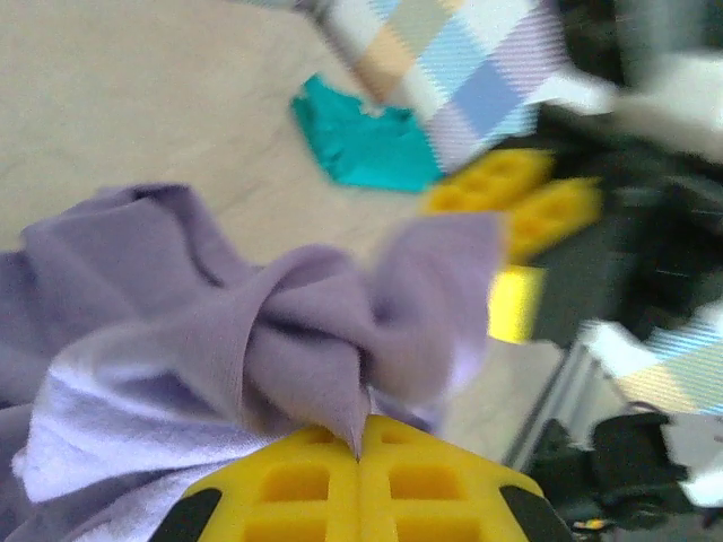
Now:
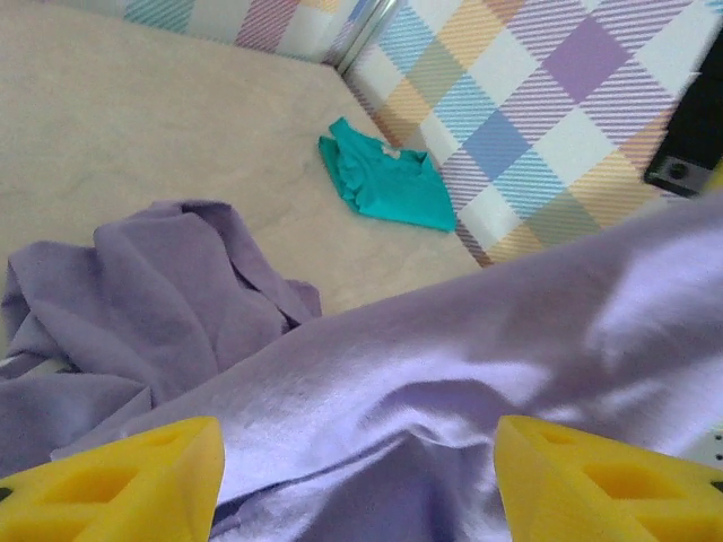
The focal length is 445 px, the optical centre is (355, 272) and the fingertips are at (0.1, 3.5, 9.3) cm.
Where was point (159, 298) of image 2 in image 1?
[104, 308]
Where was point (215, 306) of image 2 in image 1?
[170, 310]
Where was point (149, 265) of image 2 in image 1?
[91, 270]
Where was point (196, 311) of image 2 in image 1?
[147, 318]
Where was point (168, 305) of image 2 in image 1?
[115, 315]
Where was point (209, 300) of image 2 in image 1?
[164, 304]
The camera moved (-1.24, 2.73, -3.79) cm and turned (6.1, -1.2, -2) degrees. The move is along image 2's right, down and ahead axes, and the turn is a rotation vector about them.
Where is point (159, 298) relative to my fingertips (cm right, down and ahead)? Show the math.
Match in image 1: (104, 308)
Lens distortion: small
Without the rotation = (104, 308) rotated by (-6.1, 1.2, 2) degrees = (111, 347)
Shift in y = 347 - 298 = 49 px
Pixels from centre = 347 - 272 = 75 px
Depth = (focal length · move down - pixels from centre · move ahead) / shift = (445 · 2.73 - 75 · (-3.79)) / 49 = (1214.85 - (-284.25)) / 49 = 1499.1 / 49 = 30.6 cm
Right of the camera = (x - centre x) · depth / focal length = (159 - 355) · 30.6 / 445 = -13.5 cm
Down from the camera = (y - centre y) · depth / focal length = (298 - 272) · 30.6 / 445 = 1.8 cm
From the fingertips = (right, down, depth) - fingertips = (-13.5, 1.8, 30.6) - (0.1, 3.5, 9.3) = (-13.6, -1.7, 21.3) cm
Would closing now pinch that exact spot? no
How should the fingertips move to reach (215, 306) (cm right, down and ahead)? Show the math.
Match in image 1: (170, 310)
Lens distortion: small
Without the rotation = (170, 310) rotated by (-6.1, 1.2, 2) degrees = (176, 351)
Shift in y = 351 - 306 = 45 px
Pixels from centre = 351 - 272 = 79 px
Depth = (focal length · move down - pixels from centre · move ahead) / shift = (445 · 2.73 - 79 · (-3.79)) / 45 = (1214.85 - (-299.41)) / 45 = 1514.26 / 45 = 33.7 cm
Right of the camera = (x - centre x) · depth / focal length = (215 - 355) · 33.7 / 445 = -10.6 cm
Down from the camera = (y - centre y) · depth / focal length = (306 - 272) · 33.7 / 445 = 2.6 cm
From the fingertips = (right, down, depth) - fingertips = (-10.6, 2.6, 33.7) - (0.1, 3.5, 9.3) = (-10.7, -0.9, 24.4) cm
Would closing now pinch that exact spot? no
